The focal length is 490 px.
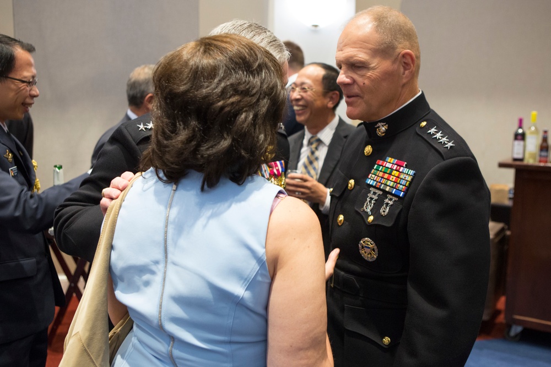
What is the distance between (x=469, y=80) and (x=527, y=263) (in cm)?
207

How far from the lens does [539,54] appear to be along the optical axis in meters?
4.47

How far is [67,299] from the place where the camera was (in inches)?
143

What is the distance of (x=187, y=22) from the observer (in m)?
4.29

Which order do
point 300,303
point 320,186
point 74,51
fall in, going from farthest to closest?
point 74,51, point 320,186, point 300,303

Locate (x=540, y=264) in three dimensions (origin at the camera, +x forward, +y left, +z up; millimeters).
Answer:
(3285, -1788, -551)

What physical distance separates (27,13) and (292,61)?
226 cm

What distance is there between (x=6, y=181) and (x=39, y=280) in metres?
0.44

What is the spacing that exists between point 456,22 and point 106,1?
3.22m

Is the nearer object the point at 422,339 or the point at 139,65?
the point at 422,339

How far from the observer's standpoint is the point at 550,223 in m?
3.23

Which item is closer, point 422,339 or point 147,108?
point 422,339

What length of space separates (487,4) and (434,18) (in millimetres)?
482

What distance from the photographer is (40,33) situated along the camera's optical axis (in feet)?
13.5

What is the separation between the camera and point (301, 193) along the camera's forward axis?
2164 millimetres

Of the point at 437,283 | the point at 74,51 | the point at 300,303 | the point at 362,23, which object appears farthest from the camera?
the point at 74,51

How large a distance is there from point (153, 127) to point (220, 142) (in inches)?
6.3

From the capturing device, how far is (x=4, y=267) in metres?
1.82

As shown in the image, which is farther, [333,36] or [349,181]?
[333,36]

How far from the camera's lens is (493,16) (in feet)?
15.0

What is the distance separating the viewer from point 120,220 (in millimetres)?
982

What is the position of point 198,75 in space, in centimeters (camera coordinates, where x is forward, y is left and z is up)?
(90, 14, 20)

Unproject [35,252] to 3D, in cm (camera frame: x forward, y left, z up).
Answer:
(195, 96, -28)
